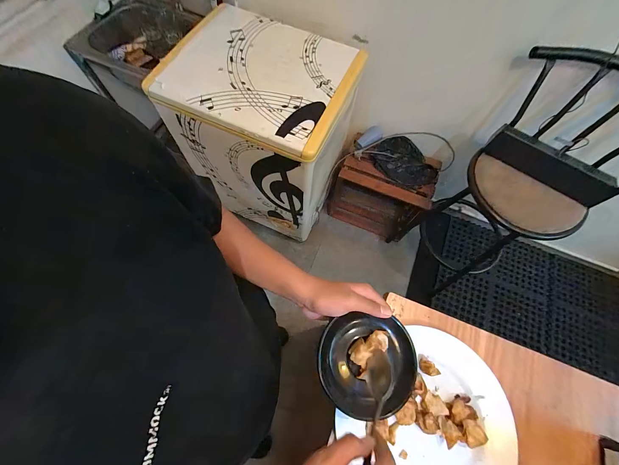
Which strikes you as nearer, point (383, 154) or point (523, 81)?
point (523, 81)

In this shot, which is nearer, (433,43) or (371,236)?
(433,43)

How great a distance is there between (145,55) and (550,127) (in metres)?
1.685

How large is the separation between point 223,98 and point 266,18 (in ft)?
1.433

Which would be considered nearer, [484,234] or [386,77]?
[386,77]

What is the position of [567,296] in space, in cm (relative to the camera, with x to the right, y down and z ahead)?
(138.1, 34.4, 140.9)

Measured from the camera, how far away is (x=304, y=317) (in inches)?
52.95

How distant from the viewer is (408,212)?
1.565 m

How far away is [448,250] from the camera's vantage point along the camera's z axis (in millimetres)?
1493

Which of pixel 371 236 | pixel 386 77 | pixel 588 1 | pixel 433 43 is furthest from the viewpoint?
pixel 371 236

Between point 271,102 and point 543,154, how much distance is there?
34.25 inches

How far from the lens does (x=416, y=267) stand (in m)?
1.505

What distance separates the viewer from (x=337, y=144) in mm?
1164

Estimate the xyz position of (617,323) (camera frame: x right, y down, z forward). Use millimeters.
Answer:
(1535, 454, 1312)

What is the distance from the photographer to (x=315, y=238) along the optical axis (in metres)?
1.553

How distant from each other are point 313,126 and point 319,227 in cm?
78.9

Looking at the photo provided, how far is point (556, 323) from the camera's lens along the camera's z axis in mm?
1387

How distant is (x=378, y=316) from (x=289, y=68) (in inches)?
37.90

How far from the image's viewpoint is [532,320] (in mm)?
1409

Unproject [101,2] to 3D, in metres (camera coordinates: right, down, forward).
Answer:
(-0.934, -1.035, 1.182)

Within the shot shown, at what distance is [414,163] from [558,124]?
492 millimetres

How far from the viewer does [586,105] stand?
2.603 ft

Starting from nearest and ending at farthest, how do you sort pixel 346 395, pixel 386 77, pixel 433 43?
1. pixel 346 395
2. pixel 433 43
3. pixel 386 77
